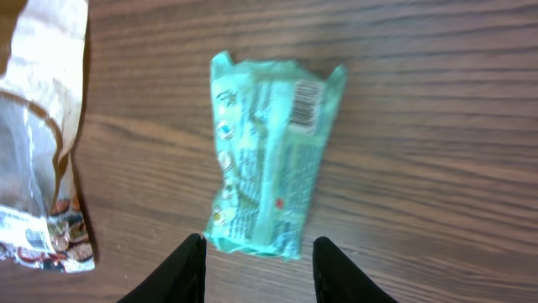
### Tapping the green wipes pack at column 275, row 103 on its left side as the camera sees it: will that move the green wipes pack at column 275, row 103 away from the packet at column 44, row 232?
Yes

### Which is nearer to bumping into the top border of the picture: the green wipes pack at column 275, row 103 or the packet at column 44, row 232?
The green wipes pack

### After mirroring the image left-to-right, on which side of the gripper, right or left, would the packet at column 44, row 232 sit?
Right

### A robot must reject the incorrect claim about distance to the camera. Which does it reject: the green wipes pack at column 275, row 103 is nearer or the packet at column 44, row 232 is nearer?
The packet is nearer

### Judging sizes from this photo as if everything were the same distance away, would you overestimate or underestimate the size of the green wipes pack at column 275, row 103 relative to the packet at column 44, row 232?
Overestimate

